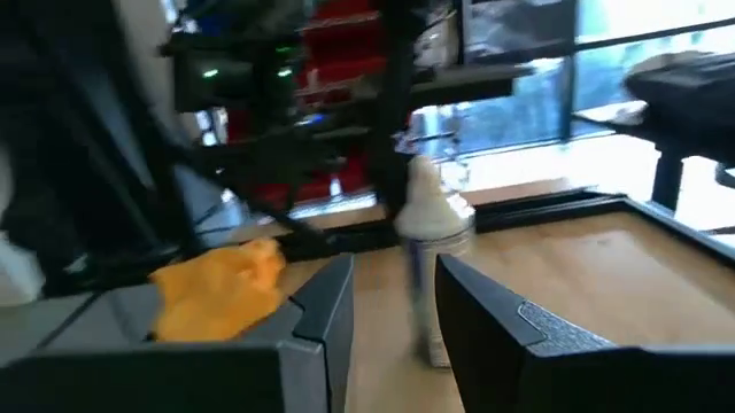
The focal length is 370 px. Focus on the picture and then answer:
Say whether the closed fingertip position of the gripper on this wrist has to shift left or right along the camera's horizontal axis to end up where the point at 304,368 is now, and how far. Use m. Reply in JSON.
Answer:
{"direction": "left", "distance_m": 0.019}

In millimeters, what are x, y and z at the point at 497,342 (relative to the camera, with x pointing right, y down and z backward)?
(23, 24, -65)

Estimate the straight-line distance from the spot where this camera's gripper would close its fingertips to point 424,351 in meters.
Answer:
0.306

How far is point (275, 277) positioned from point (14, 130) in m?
0.479

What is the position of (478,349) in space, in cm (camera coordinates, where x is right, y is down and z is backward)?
(2.2, 2.8, -7.3)

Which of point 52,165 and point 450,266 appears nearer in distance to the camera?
point 450,266

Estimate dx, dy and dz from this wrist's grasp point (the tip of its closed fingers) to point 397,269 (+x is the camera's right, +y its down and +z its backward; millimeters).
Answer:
(32, 74, -445)

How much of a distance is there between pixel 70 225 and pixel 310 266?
0.439 m

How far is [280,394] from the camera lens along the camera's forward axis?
41 mm

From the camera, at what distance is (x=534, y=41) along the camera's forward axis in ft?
10.539

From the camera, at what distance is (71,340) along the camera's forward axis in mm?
517

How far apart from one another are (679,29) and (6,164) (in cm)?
423.4

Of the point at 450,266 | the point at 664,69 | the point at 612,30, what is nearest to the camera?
the point at 450,266

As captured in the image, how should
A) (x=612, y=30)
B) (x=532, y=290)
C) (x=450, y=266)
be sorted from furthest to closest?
(x=612, y=30) > (x=532, y=290) > (x=450, y=266)

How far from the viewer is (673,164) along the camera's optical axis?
103.3 cm

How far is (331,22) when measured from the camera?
6.760 ft

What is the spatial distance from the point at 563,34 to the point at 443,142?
1.372 meters

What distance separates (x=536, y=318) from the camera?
0.067 metres

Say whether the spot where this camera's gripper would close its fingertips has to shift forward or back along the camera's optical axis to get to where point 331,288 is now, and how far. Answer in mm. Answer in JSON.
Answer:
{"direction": "back", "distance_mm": 29}

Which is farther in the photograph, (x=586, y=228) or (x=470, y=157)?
(x=470, y=157)

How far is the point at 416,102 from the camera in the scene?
98.9cm

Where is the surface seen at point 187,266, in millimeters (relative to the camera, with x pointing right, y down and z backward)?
(-291, 96, -591)

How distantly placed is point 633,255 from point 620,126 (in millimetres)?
895

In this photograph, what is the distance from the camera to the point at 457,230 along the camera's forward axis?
0.310 m

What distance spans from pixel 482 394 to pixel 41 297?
0.831 metres

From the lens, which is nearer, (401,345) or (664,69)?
(401,345)

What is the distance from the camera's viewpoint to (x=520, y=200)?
26.57 inches
